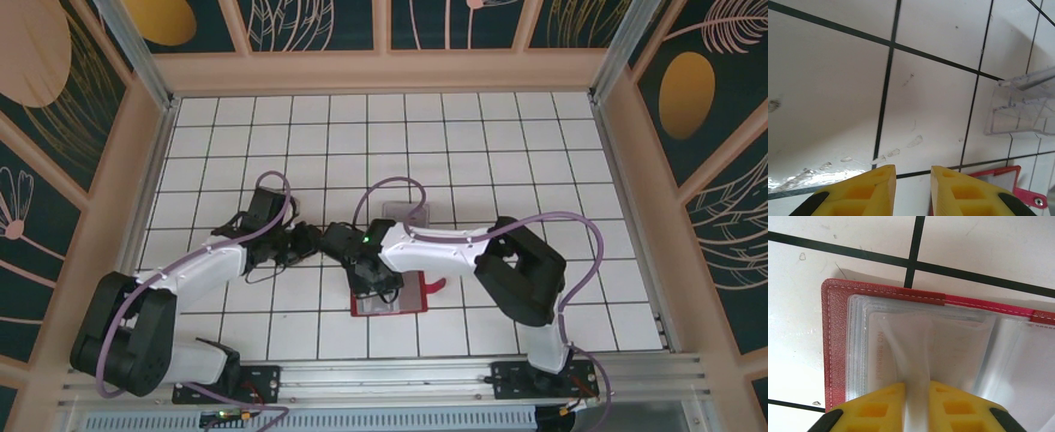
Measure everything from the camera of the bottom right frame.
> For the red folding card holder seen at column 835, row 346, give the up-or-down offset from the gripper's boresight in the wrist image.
From the hand camera's perspective, the red folding card holder seen at column 835, row 346 is offset from the gripper centerline by 2.1 centimeters up.
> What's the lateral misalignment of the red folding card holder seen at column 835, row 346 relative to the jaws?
Lining my fingers up with the red folding card holder seen at column 835, row 346 takes a sideways move of 4.2 centimeters left.
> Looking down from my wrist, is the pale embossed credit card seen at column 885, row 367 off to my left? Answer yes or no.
yes
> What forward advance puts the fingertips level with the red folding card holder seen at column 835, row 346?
Along where the gripper points, the separation between its tips and the red folding card holder seen at column 835, row 346 is 1.1 centimeters.
